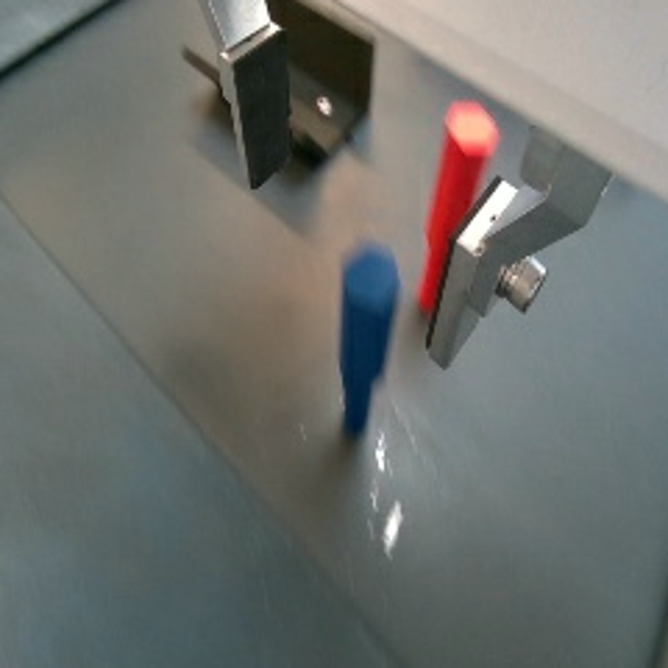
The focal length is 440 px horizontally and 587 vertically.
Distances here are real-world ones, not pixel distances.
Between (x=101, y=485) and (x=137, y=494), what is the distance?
15 mm

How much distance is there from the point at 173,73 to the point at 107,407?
0.260 metres

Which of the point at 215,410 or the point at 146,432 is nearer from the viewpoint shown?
the point at 146,432

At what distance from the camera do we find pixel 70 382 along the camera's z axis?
0.209 m

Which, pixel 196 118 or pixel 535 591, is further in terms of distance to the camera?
pixel 196 118

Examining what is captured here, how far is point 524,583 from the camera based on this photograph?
0.700 ft

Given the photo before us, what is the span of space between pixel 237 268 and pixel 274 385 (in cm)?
7.1

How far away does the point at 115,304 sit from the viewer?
10.88 inches

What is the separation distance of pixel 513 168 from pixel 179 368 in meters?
0.263

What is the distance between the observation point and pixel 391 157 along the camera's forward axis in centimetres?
33.4

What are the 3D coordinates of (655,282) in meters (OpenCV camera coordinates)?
(0.211, -0.025, 0.288)

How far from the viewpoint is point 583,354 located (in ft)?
0.871

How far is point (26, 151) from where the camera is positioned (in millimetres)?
333

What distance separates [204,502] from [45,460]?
0.217ft

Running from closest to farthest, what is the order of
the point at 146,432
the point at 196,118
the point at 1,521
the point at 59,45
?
the point at 1,521
the point at 146,432
the point at 196,118
the point at 59,45

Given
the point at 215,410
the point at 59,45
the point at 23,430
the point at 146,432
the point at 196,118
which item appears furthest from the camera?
the point at 59,45

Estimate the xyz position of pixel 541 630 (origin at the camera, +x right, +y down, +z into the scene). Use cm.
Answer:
(9.8, 10.5, 20.5)

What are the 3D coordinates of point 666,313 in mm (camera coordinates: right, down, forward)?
(211, -10, 278)

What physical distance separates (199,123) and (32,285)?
16.1 centimetres

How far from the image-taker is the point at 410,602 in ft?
0.685

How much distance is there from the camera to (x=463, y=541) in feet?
0.725

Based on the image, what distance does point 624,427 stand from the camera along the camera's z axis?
247 millimetres

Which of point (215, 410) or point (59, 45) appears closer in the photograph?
point (215, 410)
